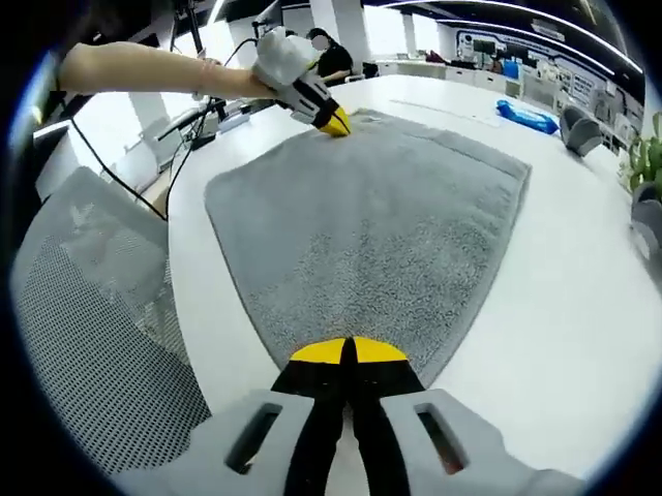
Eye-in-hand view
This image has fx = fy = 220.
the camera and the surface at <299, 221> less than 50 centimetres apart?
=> Yes
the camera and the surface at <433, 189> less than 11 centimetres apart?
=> No
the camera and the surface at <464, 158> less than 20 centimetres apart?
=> No
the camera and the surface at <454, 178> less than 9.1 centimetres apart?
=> No
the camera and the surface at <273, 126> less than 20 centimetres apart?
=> No
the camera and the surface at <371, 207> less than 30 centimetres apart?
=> Yes
